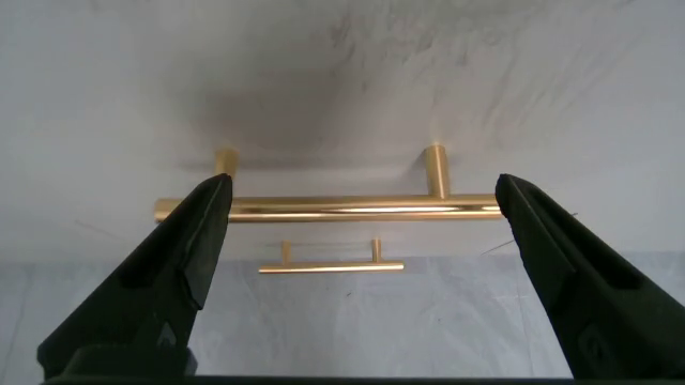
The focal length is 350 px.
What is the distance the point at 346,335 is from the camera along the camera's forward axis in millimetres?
548

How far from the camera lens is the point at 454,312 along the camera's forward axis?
22.21 inches

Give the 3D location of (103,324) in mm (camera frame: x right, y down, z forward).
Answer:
(-50, 28, 74)

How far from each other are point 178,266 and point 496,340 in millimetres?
586

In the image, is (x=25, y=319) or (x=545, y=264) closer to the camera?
(x=545, y=264)

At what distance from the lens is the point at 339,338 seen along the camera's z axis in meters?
0.546

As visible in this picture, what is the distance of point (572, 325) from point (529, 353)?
0.559 metres

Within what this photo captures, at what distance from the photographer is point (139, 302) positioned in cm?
7.9

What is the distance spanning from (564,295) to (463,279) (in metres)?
0.517

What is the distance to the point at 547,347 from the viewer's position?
0.554m

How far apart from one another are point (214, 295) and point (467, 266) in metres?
0.413

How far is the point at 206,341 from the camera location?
53.5 centimetres

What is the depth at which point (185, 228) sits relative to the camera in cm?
10.2

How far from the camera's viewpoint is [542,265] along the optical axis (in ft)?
0.341

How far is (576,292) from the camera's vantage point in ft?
0.307

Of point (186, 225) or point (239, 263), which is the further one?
point (239, 263)

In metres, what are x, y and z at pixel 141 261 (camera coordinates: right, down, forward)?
(-0.051, 0.017, 0.089)

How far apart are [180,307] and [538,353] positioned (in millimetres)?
621

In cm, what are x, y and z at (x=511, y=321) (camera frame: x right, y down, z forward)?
(27.5, 20.7, 56.4)

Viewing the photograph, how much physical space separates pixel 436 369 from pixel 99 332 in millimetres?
562

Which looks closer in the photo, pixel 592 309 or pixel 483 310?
pixel 592 309
